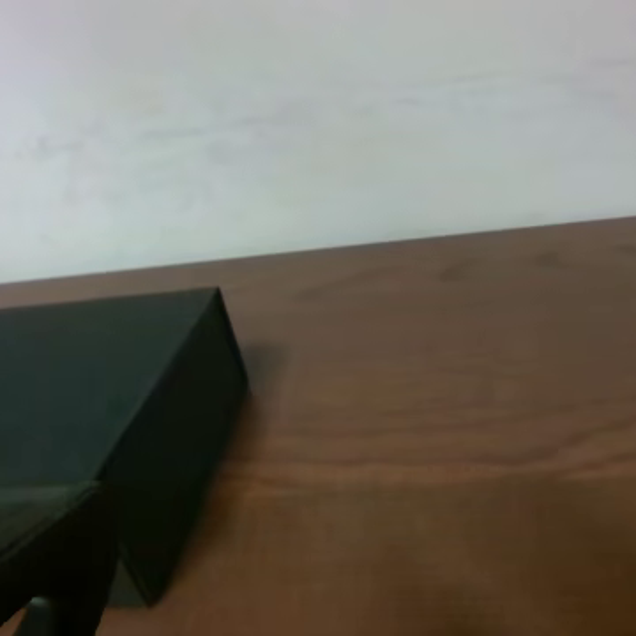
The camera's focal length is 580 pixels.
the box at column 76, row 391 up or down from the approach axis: down
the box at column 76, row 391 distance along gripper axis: 7 inches
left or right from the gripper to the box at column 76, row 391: left
